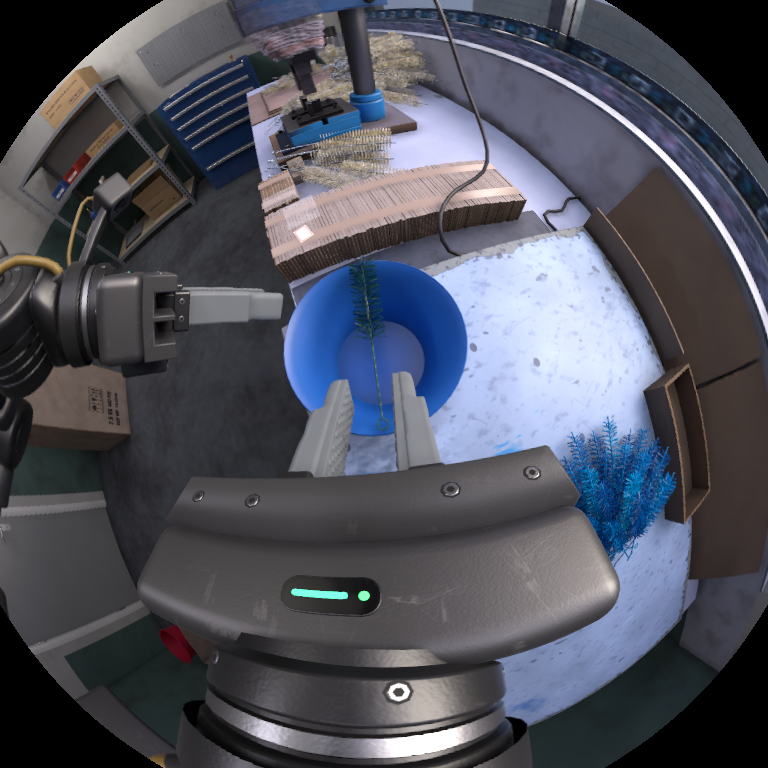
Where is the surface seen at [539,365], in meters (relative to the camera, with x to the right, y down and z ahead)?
(0.181, -0.021, 0.273)

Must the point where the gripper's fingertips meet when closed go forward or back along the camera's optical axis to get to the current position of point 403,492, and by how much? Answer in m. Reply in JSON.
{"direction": "back", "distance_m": 0.094}

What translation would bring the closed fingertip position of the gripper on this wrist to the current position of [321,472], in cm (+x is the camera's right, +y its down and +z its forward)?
(-1.5, 2.6, -6.7)

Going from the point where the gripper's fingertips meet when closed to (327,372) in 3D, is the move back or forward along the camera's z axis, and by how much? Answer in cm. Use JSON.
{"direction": "forward", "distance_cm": 11.5}

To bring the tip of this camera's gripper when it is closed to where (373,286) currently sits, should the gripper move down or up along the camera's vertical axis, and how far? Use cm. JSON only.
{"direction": "up", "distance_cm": 9.0}

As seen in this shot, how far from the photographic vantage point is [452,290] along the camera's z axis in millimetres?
299

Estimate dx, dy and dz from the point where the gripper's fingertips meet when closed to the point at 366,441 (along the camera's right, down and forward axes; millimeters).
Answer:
(-12, 56, 124)

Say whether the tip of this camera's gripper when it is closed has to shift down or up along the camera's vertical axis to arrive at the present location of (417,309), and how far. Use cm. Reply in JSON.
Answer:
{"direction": "up", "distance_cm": 7.8}

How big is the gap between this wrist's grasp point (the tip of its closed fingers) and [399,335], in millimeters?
152

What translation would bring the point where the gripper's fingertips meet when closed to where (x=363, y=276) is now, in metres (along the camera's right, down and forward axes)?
(-0.012, -0.099, 0.070)

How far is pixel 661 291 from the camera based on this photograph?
0.802 feet

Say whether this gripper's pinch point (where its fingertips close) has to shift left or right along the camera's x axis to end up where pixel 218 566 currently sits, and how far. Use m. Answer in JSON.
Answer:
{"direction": "left", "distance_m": 0.030}

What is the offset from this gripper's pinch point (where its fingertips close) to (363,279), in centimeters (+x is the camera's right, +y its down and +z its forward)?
(-1.1, -9.6, 6.9)

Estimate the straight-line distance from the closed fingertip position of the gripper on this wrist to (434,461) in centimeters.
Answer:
7.7

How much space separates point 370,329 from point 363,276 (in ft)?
0.18

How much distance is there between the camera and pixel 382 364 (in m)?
0.29

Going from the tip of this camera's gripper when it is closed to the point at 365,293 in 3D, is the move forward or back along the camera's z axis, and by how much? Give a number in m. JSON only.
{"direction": "forward", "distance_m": 0.063}

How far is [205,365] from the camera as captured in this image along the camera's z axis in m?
1.18

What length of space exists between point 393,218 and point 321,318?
177 millimetres

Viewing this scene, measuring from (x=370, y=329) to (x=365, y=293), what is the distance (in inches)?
1.37
